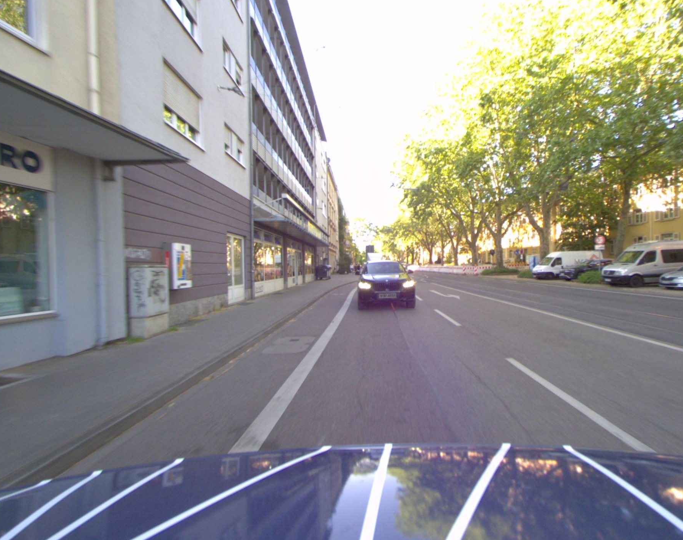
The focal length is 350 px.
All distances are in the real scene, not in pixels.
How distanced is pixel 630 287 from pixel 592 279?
3.40 m

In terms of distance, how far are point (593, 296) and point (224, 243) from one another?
14.6 meters

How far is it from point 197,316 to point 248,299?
4.03 metres

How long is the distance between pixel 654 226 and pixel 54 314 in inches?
1685

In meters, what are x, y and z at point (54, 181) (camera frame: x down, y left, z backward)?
(-1.30, 4.15, -5.78)

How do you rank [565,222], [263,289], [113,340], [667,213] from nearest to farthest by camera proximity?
[113,340] < [263,289] < [667,213] < [565,222]

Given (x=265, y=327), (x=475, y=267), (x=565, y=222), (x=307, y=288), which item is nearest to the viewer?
(x=265, y=327)

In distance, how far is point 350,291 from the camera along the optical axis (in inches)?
838

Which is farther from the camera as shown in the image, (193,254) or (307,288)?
(307,288)

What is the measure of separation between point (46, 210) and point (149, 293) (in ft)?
6.78

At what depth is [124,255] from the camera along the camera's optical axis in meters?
7.09

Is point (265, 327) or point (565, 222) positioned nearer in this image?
point (265, 327)

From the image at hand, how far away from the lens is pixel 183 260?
8.60 metres

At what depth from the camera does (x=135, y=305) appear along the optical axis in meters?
7.01

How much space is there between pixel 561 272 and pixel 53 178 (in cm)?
2811

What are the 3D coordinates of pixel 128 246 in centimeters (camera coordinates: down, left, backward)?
(-45, 393, -721)

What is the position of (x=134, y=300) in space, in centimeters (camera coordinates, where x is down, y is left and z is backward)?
(55, 369, -697)

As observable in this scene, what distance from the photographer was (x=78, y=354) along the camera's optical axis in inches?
238

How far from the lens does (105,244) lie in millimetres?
6543

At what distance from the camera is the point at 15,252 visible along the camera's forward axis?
6.52 m

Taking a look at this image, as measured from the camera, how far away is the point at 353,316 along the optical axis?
11.3 m

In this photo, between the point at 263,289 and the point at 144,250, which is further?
the point at 263,289

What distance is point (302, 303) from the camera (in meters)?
14.4
